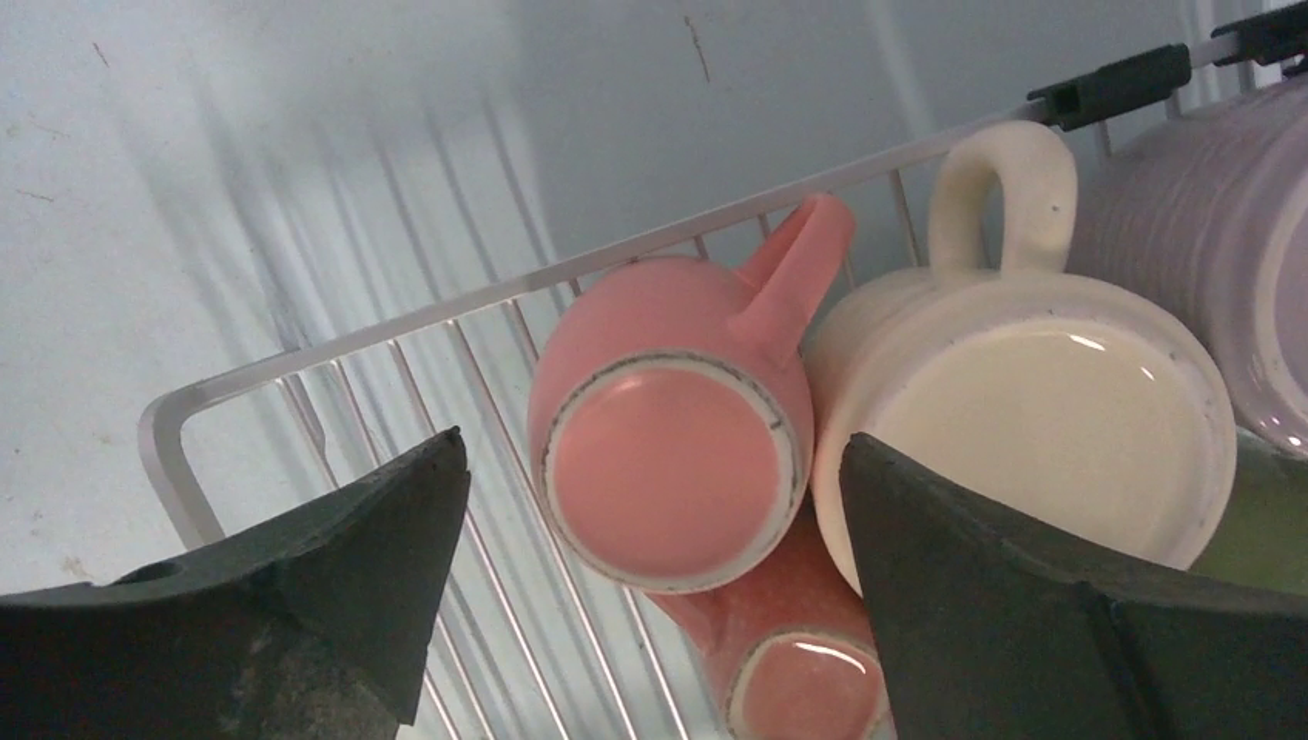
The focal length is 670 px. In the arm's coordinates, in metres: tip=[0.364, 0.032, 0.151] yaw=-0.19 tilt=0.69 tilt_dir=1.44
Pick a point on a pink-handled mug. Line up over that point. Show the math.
Pink-handled mug: at (670, 412)
Spot straight below the gripper: (652, 445)
Error right in the picture ≈ 0.004 m
Error up in the picture ≈ 0.009 m
Picture right, in the arm's axes = (cos(yaw), sin(yaw)) = (cos(-0.19), sin(-0.19)) = (0.982, -0.189)
Picture up, in the arm's axes = (-sin(yaw), cos(yaw)) = (0.189, 0.982)
Move = error right · picture right + error up · picture up = 0.004 · (0.982, -0.189) + 0.009 · (0.189, 0.982) = (0.006, 0.008) m
New position = tip + move = (0.364, 0.032) + (0.006, 0.008) = (0.370, 0.040) m
Length of the move = √(0.006² + 0.008²) = 0.010 m
Lined up before moving (within 0.02 m)? 0.010 < 0.02, so yes
